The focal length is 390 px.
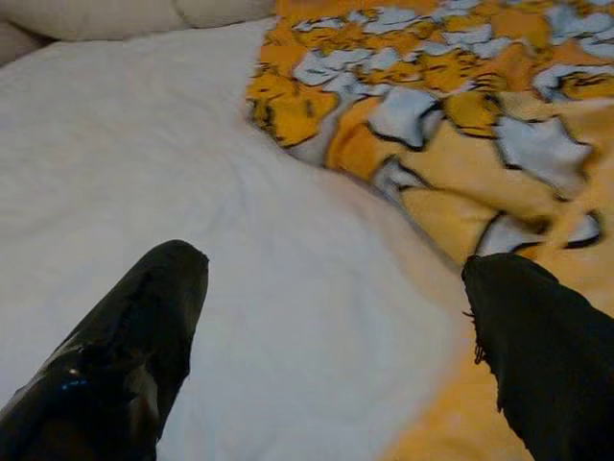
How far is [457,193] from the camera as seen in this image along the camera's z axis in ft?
1.048

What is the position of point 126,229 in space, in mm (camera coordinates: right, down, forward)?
(-198, 2, 431)

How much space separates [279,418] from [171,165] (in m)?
0.374

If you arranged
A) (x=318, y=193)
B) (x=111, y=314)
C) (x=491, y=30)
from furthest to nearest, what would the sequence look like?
(x=491, y=30)
(x=318, y=193)
(x=111, y=314)

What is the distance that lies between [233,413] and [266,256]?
0.144 metres

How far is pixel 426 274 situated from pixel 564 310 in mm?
267

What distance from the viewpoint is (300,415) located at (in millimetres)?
261

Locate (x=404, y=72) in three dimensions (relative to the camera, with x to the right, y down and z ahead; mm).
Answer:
(160, -252, 640)

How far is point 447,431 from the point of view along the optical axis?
221 mm

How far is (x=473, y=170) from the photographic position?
0.316m

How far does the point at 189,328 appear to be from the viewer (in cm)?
8.4

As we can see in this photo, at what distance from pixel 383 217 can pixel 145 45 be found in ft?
2.972

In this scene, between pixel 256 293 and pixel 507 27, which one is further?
pixel 507 27

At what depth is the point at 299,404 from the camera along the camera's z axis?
0.873 ft

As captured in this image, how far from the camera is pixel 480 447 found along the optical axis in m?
0.212

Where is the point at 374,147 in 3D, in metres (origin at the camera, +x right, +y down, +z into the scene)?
(0.066, -0.077, 0.380)

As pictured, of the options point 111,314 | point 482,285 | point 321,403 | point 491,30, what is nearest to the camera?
point 111,314

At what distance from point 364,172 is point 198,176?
0.216m

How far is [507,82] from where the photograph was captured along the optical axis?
554mm

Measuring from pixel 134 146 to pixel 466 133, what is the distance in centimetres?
46.4

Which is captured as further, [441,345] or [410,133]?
[410,133]

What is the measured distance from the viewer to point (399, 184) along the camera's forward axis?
36.4 cm

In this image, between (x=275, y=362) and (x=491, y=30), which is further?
(x=491, y=30)
